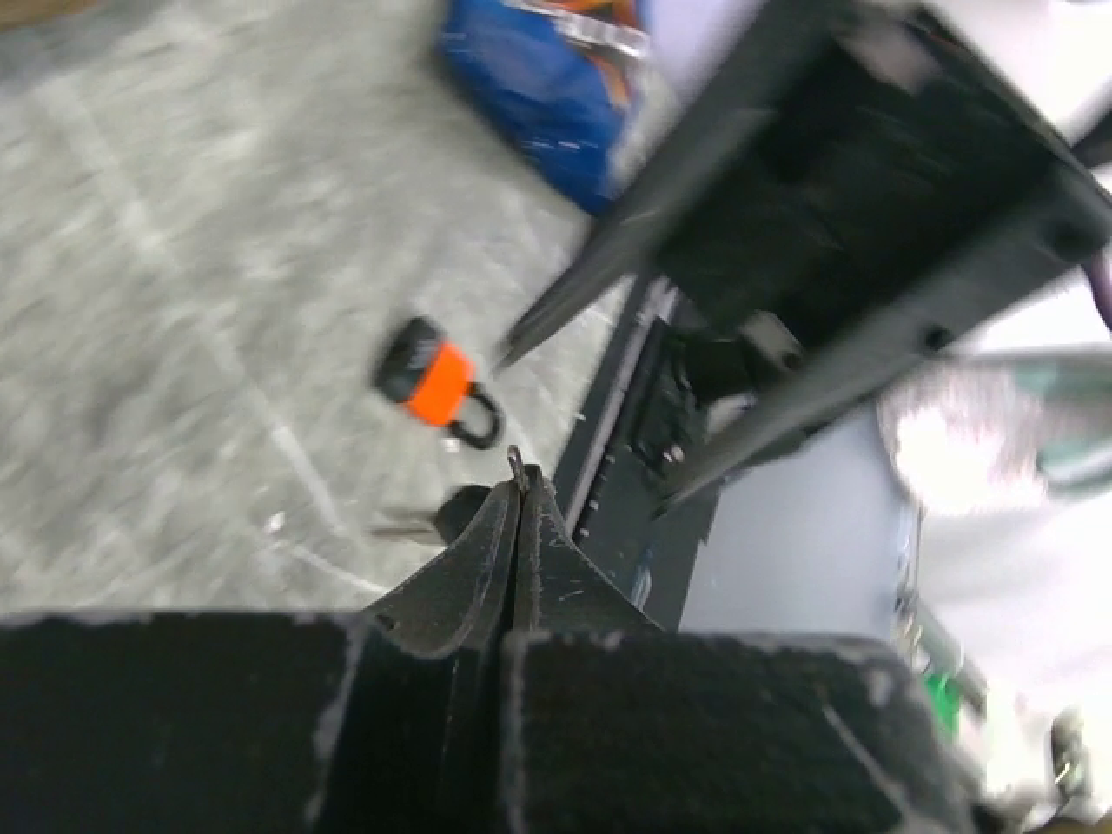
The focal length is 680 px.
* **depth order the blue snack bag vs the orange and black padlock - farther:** the blue snack bag
